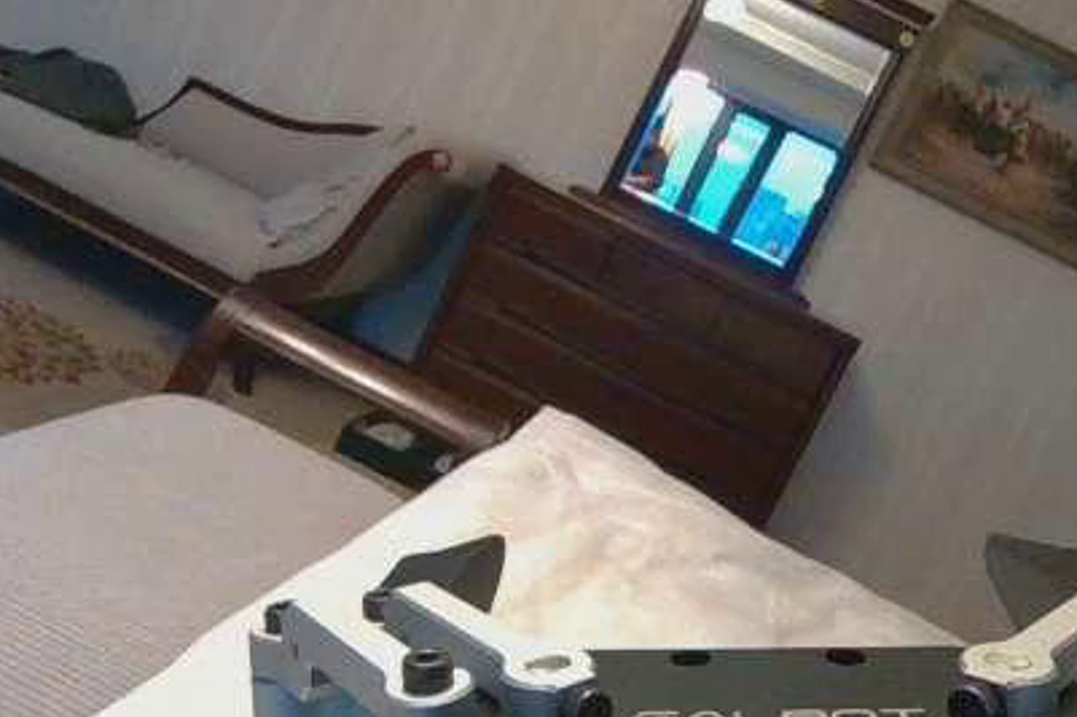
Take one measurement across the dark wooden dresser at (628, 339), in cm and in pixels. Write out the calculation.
Physical size ≈ 109.8 cm
Opposite edges: (461, 267), (816, 420)
Apparent size = √((816 - 461)² + (420 - 267)²) = 387 px
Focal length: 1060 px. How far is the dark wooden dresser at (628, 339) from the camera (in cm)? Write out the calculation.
Distance from the camera = focal length · physical size / apparent size = 1060 · 109.8 / 387 = 300.7 cm
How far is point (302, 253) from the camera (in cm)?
280.0
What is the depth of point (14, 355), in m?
2.37
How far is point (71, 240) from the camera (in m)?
3.30
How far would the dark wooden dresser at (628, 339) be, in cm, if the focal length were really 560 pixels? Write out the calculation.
Distance from the camera = focal length · physical size / apparent size = 560 · 109.8 / 387 = 158.9 cm
